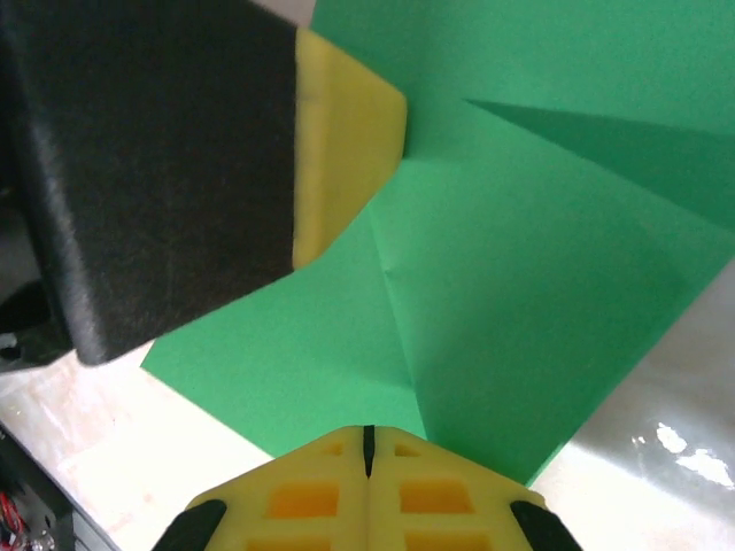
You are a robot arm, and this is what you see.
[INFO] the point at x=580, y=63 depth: 7.7 cm
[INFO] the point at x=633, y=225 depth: 7.9 cm
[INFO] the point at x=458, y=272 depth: 9.9 cm
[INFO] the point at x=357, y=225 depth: 10.9 cm
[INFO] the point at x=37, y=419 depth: 27.2 cm
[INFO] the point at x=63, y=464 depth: 26.7 cm
